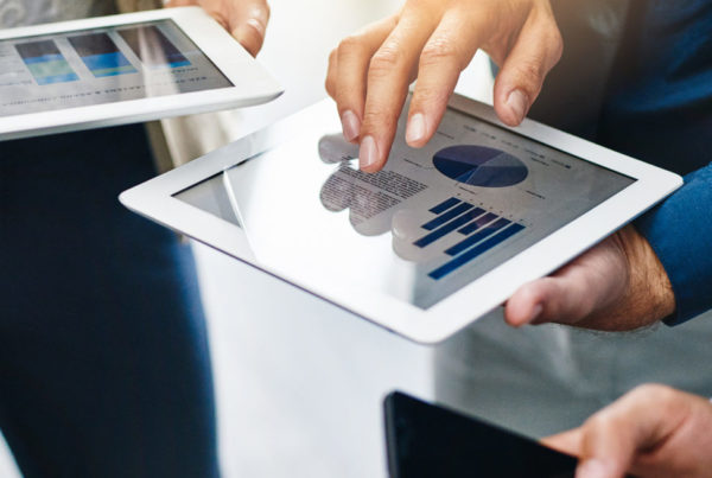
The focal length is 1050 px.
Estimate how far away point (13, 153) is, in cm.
63.1
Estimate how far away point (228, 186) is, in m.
0.568
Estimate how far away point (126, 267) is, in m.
0.687
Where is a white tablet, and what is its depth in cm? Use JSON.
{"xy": [406, 210], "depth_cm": 54.3}
